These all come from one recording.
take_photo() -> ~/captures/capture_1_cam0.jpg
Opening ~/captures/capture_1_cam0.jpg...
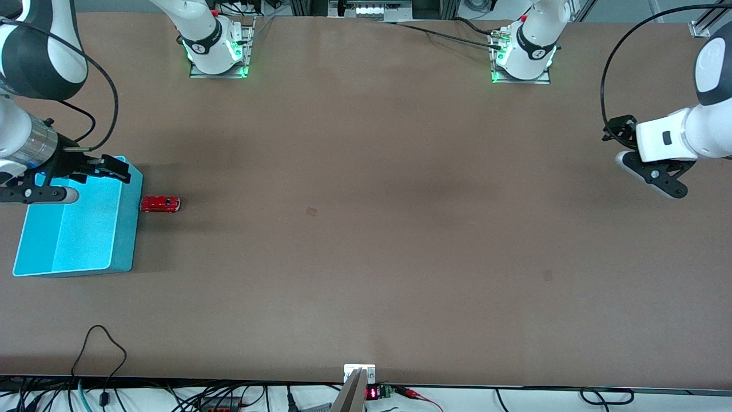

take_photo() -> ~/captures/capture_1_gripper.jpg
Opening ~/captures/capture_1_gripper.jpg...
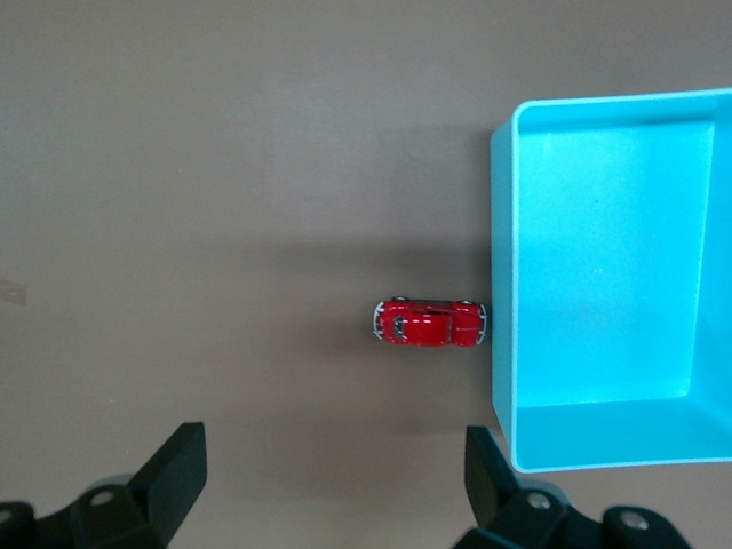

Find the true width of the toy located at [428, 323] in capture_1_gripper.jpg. 46 millimeters
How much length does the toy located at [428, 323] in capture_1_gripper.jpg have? 115 millimeters
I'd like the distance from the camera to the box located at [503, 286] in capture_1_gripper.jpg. 404 millimeters
